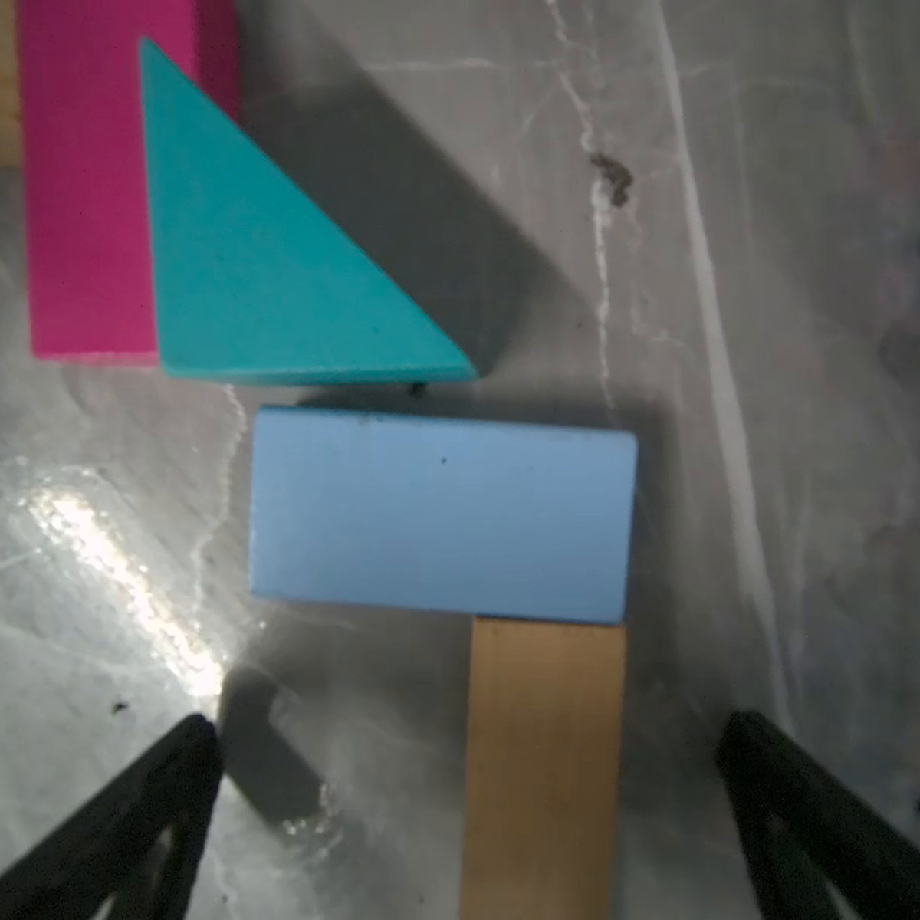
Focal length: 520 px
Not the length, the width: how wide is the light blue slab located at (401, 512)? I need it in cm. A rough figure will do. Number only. 3
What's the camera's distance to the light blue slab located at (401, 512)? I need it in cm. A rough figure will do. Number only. 8
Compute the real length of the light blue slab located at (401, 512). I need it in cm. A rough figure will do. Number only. 6
